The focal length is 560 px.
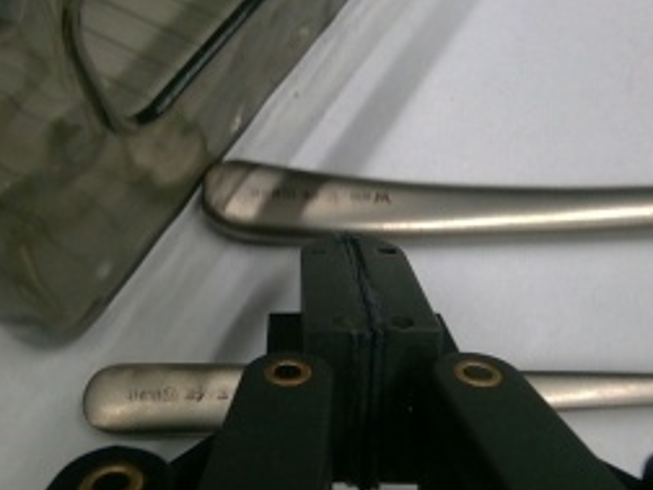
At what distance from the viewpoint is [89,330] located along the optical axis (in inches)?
4.36

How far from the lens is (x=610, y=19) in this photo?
0.15 meters

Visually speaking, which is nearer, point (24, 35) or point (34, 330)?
point (24, 35)

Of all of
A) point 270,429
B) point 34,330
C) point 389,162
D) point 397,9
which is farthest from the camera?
point 397,9

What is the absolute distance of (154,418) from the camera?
0.340 ft

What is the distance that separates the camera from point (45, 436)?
10.2 centimetres

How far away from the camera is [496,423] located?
0.06m

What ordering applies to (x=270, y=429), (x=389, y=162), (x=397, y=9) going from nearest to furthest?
(x=270, y=429) < (x=389, y=162) < (x=397, y=9)

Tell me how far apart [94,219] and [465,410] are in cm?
6.7

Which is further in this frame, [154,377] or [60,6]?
[154,377]

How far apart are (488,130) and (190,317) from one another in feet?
0.27

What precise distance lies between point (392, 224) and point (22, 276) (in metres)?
0.07

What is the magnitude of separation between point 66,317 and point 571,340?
98 mm

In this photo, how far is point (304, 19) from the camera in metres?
0.13

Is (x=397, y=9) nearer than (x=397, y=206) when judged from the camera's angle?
No

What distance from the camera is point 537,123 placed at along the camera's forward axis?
5.36 inches

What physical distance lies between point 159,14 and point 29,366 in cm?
9.6

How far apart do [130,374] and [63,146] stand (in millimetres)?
48

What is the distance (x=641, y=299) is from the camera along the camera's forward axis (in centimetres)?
11.7

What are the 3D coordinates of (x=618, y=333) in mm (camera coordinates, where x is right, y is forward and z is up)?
(58, 114, -18)

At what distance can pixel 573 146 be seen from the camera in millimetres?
134

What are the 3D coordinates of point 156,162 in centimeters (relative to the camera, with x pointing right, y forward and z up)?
(-3.2, 10.3, 1.5)

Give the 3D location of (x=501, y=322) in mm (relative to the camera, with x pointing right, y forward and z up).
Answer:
(35, 114, -16)
